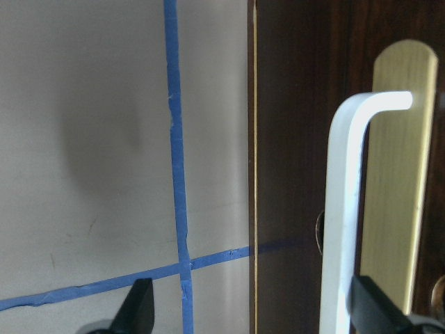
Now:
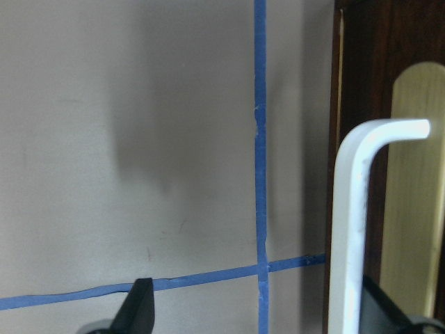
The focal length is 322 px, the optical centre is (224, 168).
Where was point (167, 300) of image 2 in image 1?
[77, 309]
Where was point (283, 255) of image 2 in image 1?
[206, 251]
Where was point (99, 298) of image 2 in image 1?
out of view
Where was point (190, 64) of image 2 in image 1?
[92, 47]
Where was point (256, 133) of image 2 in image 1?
[172, 124]
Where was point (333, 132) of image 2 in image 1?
[251, 121]
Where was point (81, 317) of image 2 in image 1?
out of view
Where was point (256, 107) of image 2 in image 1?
[170, 96]
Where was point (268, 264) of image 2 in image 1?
[190, 261]
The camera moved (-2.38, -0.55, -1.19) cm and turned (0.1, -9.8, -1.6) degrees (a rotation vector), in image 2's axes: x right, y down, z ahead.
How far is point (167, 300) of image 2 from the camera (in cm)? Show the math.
In image 1: (77, 309)
Lens distortion: small
Corrected for the turn = (77, 309) rotated by (-0.1, 9.8, 1.6) degrees = (136, 298)
Parallax in x = 136 - 167 = -31 px
Pixels from centre = 136 - 224 = -88 px
Depth = (focal length · move right - pixels from centre · move ahead) / parallax = (322 · (-2.38) - (-88) · (-1.19)) / (-31) = (-766.36 - 104.72) / (-31) = -871.08 / (-31) = 28.1 cm
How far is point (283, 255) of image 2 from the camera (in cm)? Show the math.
In image 1: (206, 251)
Lens distortion: small
Corrected for the turn = (206, 251) rotated by (-0.1, 9.8, 1.6) degrees = (259, 252)
Parallax in x = 259 - 283 = -24 px
Pixels from centre = 259 - 224 = 35 px
Depth = (focal length · move right - pixels from centre · move ahead) / parallax = (322 · (-2.38) - 35 · (-1.19)) / (-24) = (-766.36 - (-41.65)) / (-24) = -724.71 / (-24) = 30.2 cm
